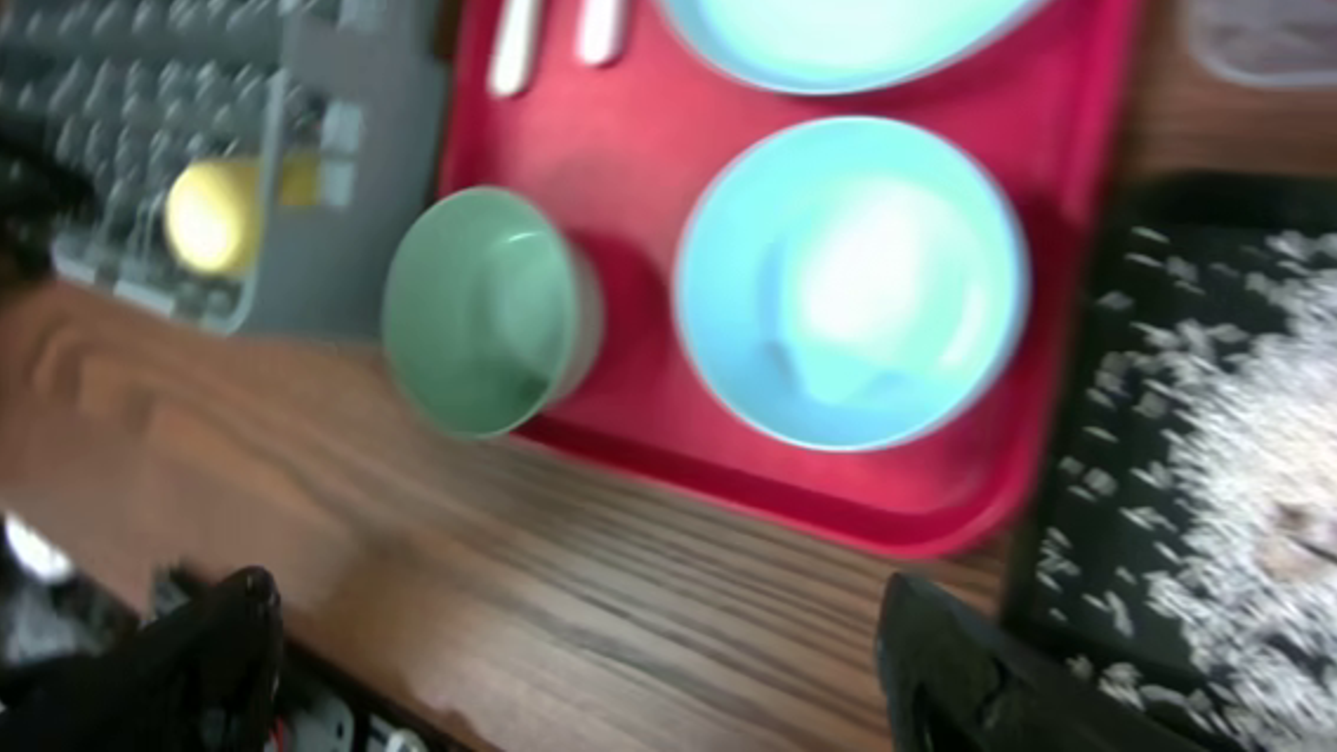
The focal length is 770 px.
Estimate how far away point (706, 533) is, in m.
0.35
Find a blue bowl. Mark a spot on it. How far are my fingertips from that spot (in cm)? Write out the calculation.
Where the fingertips would meet: pixel (575, 606), depth: about 9.5 cm
Blue bowl: pixel (854, 260), depth: about 30.8 cm
Ahead = object depth - fingertip depth = 30.8 - 9.5 = 21.3 cm
Right of the fingertips: about 11.2 cm
Down from the fingertips: about -6.1 cm
Distance = sqrt(ahead^2 + right^2 + down^2) = sqrt(21.3^2 + 11.2^2 + (-6.1)^2) = 24.8 cm
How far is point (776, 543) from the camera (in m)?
0.33
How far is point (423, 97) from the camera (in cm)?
43.1
